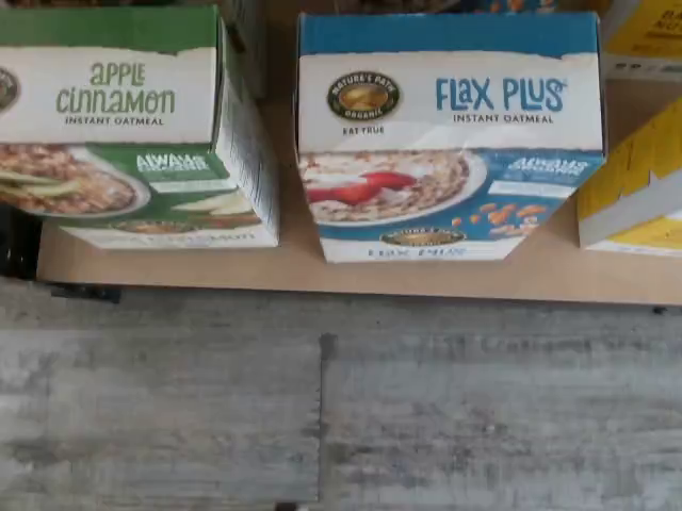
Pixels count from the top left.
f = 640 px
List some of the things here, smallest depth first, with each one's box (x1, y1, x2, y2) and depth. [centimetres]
1. blue oatmeal box: [297, 14, 605, 262], 25.8 cm
2. green oatmeal box: [0, 5, 278, 249], 26.4 cm
3. yellow box: [578, 99, 682, 257], 36.9 cm
4. yellow box: [602, 0, 682, 81], 41.2 cm

